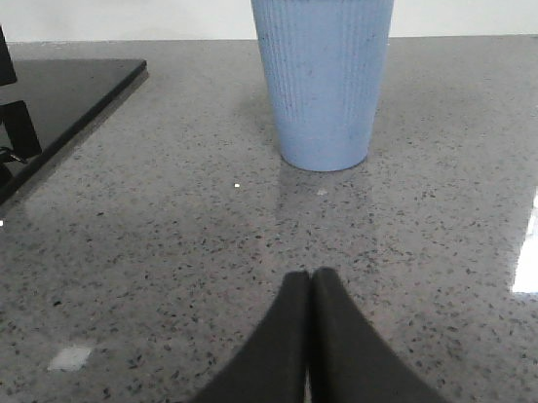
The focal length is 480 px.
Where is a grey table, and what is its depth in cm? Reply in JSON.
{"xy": [439, 197], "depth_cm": 26.2}
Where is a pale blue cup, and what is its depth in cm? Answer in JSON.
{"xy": [322, 60], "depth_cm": 24.2}
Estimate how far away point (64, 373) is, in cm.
16.9
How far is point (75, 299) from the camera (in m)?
0.199
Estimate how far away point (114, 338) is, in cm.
18.1
